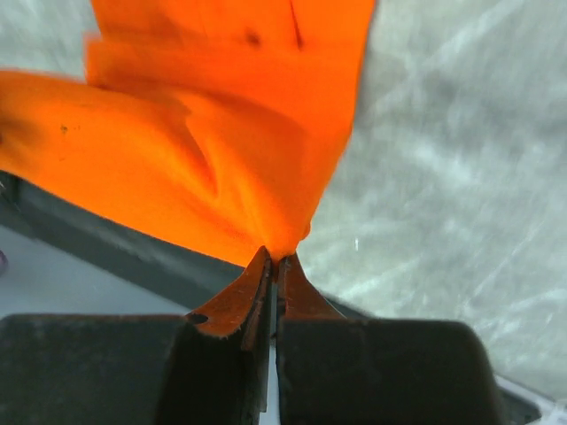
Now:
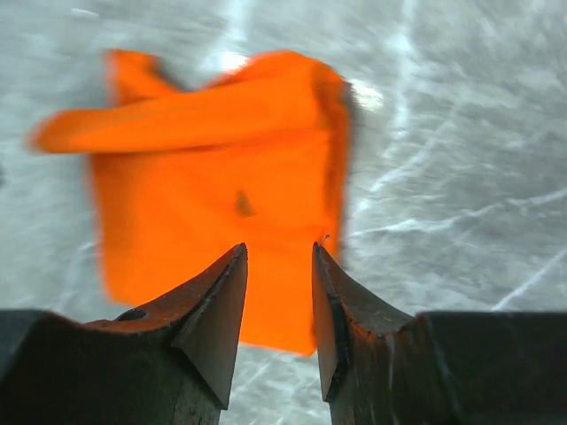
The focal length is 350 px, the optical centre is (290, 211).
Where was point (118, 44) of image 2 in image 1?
out of view
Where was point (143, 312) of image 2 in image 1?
on the gripper
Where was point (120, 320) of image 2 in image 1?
on the gripper
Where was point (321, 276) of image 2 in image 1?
on the gripper
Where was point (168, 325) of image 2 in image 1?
on the gripper
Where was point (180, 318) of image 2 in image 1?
on the gripper
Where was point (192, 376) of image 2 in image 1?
on the gripper
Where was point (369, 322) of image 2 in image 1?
on the gripper
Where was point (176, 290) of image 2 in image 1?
on the gripper
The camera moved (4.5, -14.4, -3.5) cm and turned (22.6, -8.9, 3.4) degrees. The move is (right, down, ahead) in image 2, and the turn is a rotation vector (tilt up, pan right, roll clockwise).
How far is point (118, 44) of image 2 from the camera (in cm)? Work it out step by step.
In image 1: out of view, so can't triangulate
Estimated depth ≈ 27.4 cm
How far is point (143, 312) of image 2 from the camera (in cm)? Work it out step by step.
In image 1: it moves with the camera, so can't triangulate
Estimated depth ≈ 7.9 cm
